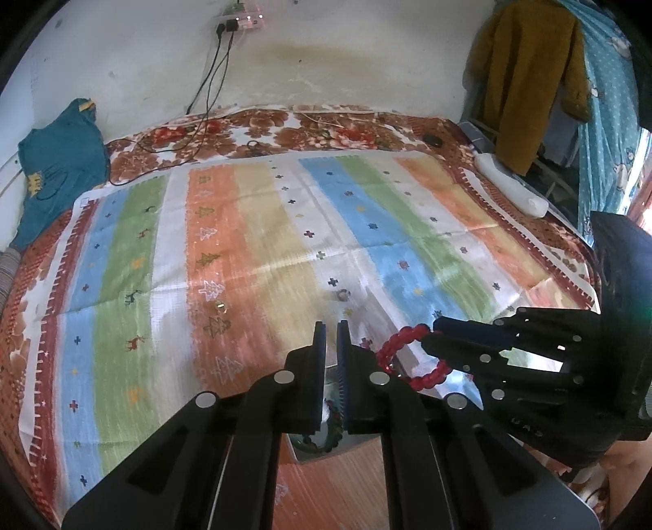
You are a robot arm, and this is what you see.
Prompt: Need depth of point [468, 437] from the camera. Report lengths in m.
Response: about 0.046 m

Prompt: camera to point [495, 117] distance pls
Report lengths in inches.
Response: about 33.6 in

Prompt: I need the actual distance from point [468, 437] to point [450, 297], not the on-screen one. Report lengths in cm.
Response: about 41.9 cm

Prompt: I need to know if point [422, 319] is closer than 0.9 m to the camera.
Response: yes

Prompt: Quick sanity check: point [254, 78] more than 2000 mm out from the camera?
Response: no

